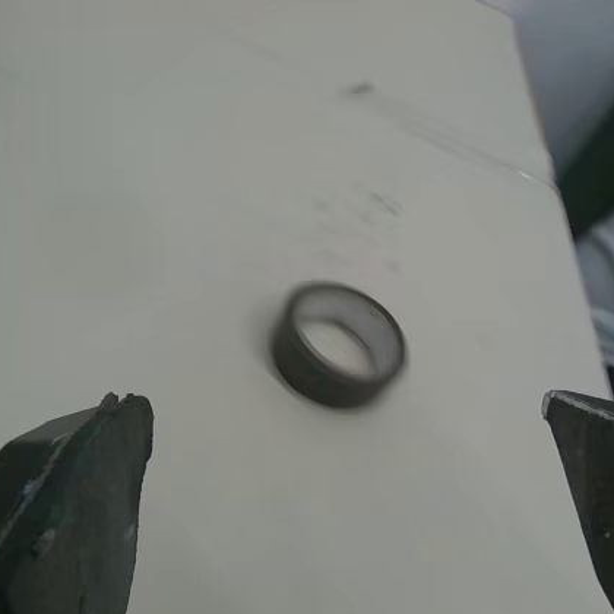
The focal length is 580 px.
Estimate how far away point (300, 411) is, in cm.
21.3
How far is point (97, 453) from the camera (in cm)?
7.6
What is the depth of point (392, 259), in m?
0.300
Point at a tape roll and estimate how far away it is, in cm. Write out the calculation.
Pixel: (345, 380)
Endpoints: (280, 318), (397, 376)
Apparent size = √((397 - 280)² + (376 - 318)²) = 131 px
Physical size ≈ 4.8 cm
Distance from the camera = focal length · physical size / apparent size = 580 · 4.8 / 131 = 21.3 cm
